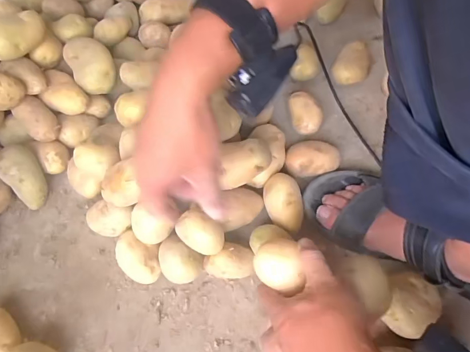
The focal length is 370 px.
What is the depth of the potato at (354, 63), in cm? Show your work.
Endpoints: (351, 42), (351, 84)
Real size ≈ 7.1 cm
Size in the image = 84 - 42 = 42 px
Depth = focal length × real size / size in the image = 370 × 7.1 / 42 = 62.5 cm
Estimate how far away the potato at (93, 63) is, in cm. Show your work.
Endpoints: (89, 37), (89, 94)
Real size ≈ 8.8 cm
Size in the image = 94 - 37 = 57 px
Depth = focal length × real size / size in the image = 370 × 8.8 / 57 = 57.1 cm
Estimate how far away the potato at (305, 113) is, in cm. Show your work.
Endpoints: (304, 91), (304, 135)
Real size ≈ 6.7 cm
Size in the image = 135 - 91 = 44 px
Depth = focal length × real size / size in the image = 370 × 6.7 / 44 = 56.3 cm
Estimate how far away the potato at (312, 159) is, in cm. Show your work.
Endpoints: (285, 160), (340, 160)
Real size ≈ 8.0 cm
Size in the image = 340 - 285 = 55 px
Depth = focal length × real size / size in the image = 370 × 8.0 / 55 = 53.8 cm
